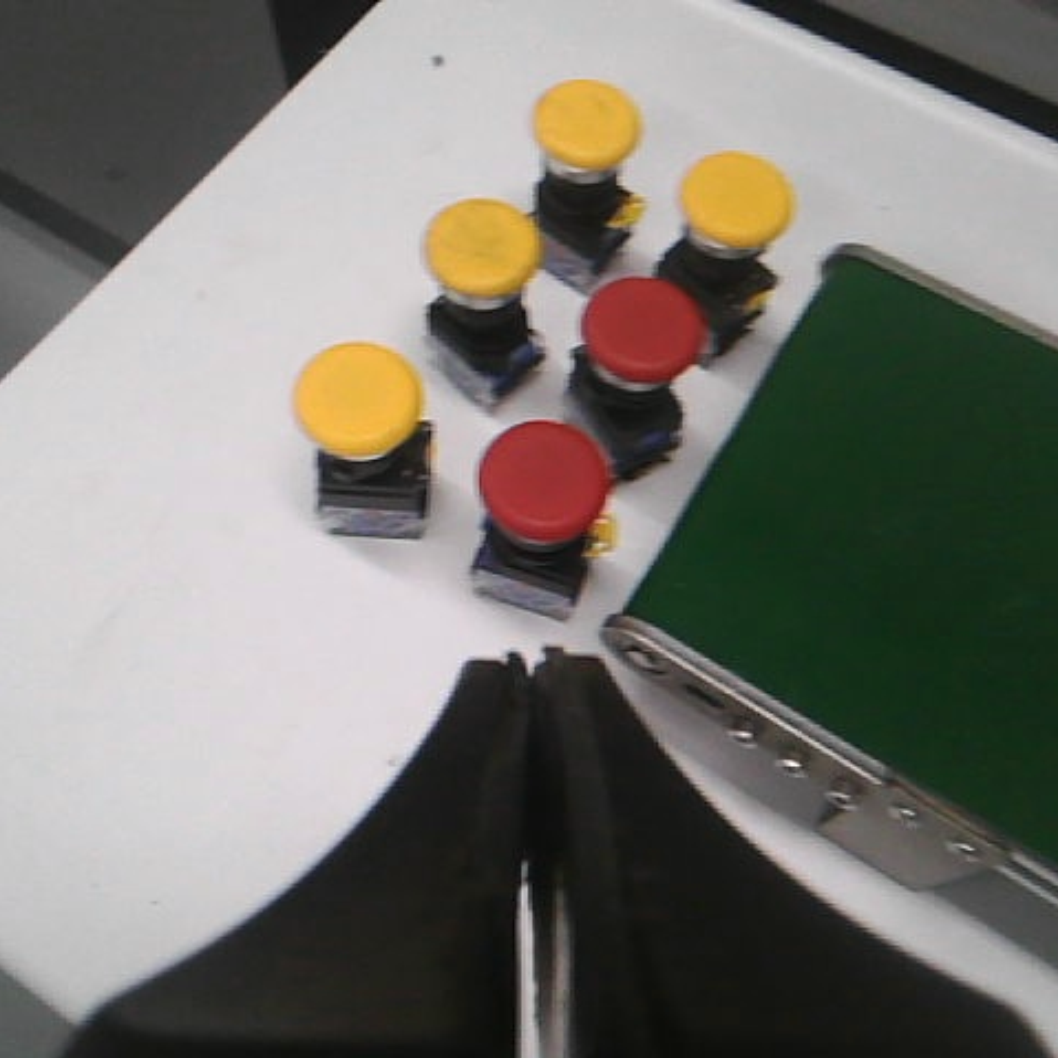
Q: If the red button located at (544, 480) and the yellow button located at (358, 396) traded places, would the red button located at (544, 480) end up to the left or right of the yellow button located at (358, 396)? Answer in JSON.
A: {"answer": "left"}
Q: Which side edge, left or right, could the yellow button located at (358, 396) reach with the shorter sideways trip? Answer in JSON.
A: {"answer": "left"}
